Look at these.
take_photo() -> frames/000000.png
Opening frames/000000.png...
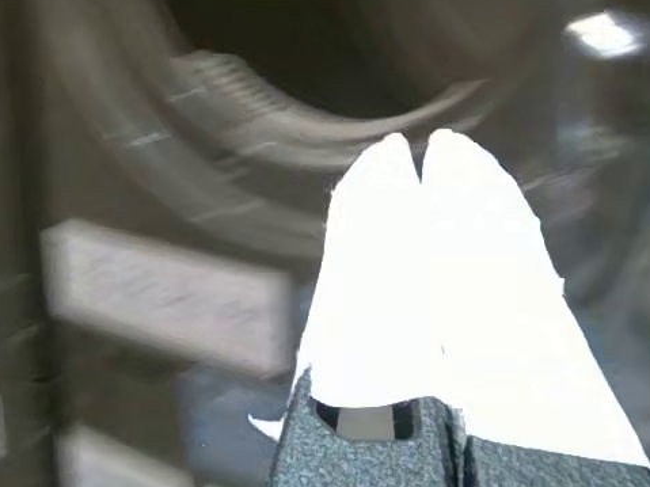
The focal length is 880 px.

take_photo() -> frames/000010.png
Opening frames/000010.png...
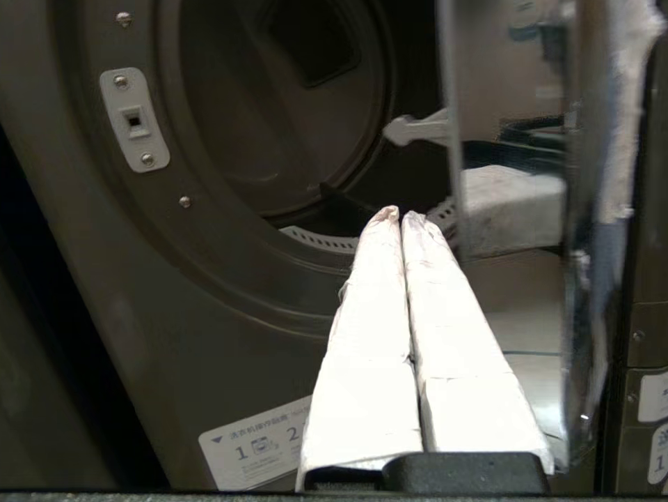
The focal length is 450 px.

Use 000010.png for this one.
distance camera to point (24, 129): 14 in
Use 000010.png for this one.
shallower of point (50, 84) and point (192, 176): point (50, 84)
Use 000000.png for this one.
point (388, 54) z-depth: 54 in
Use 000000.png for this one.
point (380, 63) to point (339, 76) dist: 6 in
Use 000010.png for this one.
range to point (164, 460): 18 in
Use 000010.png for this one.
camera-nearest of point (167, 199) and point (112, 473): point (167, 199)
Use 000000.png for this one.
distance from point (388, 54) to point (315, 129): 26 in
